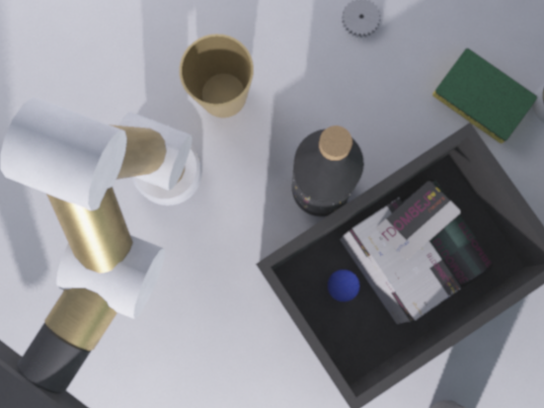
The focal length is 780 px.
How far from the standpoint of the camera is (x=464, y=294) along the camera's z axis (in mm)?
1006

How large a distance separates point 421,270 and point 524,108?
10.39 inches

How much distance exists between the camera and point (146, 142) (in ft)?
2.55

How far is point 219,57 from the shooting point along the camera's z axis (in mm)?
998

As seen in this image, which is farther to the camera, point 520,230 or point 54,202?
point 520,230

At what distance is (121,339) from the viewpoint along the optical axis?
3.306 feet

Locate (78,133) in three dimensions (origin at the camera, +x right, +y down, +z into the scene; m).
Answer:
(-0.146, -0.053, 0.589)

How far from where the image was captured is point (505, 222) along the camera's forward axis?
976mm

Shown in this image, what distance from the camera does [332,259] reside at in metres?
1.01

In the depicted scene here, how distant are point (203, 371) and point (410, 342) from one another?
0.27m

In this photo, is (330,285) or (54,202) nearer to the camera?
(54,202)

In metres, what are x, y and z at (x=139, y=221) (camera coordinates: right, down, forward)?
(-0.174, 0.023, 1.026)

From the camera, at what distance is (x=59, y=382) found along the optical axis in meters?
0.68

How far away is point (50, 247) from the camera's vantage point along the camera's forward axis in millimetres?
1024

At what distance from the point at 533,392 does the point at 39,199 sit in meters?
0.69

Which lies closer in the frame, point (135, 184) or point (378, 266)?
point (378, 266)

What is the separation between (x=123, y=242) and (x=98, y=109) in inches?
16.69

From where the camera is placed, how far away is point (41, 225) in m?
1.03

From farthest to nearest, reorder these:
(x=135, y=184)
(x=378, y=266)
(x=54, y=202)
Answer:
(x=135, y=184)
(x=378, y=266)
(x=54, y=202)

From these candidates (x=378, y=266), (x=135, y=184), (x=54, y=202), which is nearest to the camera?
(x=54, y=202)

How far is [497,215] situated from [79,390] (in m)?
0.58

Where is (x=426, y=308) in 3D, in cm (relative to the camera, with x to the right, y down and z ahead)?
(18.2, 12.3, 92.4)

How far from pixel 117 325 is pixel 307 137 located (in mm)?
370
